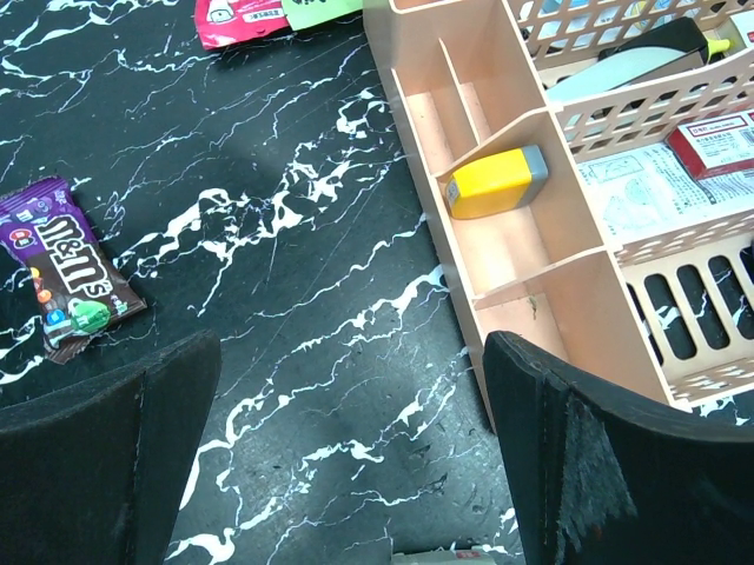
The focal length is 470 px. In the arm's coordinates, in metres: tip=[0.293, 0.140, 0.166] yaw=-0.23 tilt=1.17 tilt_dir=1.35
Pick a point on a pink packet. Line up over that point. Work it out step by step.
Pink packet: at (226, 22)
Where the gripper would land: (362, 381)
Error right in the image ≈ -0.100 m
Error up in the image ≈ 0.262 m
Image right, in the arm's axes = (cos(yaw), sin(yaw)) = (cos(-0.23), sin(-0.23)) = (0.974, -0.228)
Image up, in the arm's axes = (-sin(yaw), cos(yaw)) = (0.228, 0.974)
Move = error right × image right + error up × image up = -0.100 × (0.974, -0.228) + 0.262 × (0.228, 0.974) = (-0.038, 0.278) m
New position = tip + move = (0.293, 0.140) + (-0.038, 0.278) = (0.255, 0.418) m
Distance to move = √((-0.038)² + 0.278²) = 0.281 m
Lined up before moving (within 0.02 m)? 0.281 ≥ 0.02, so no
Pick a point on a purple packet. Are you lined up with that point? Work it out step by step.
Purple packet: at (85, 297)
Where the gripper would land: (362, 381)
Error right in the image ≈ -0.167 m
Error up in the image ≈ 0.048 m
Image right, in the arm's axes = (cos(yaw), sin(yaw)) = (cos(-0.23), sin(-0.23)) = (0.974, -0.228)
Image up, in the arm's axes = (-sin(yaw), cos(yaw)) = (0.228, 0.974)
Move = error right × image right + error up × image up = -0.167 × (0.974, -0.228) + 0.048 × (0.228, 0.974) = (-0.152, 0.085) m
New position = tip + move = (0.293, 0.140) + (-0.152, 0.085) = (0.141, 0.225) m
Distance to move = √((-0.152)² + 0.085²) = 0.174 m
Lined up (within 0.02 m)? 0.174 ≥ 0.02, so no
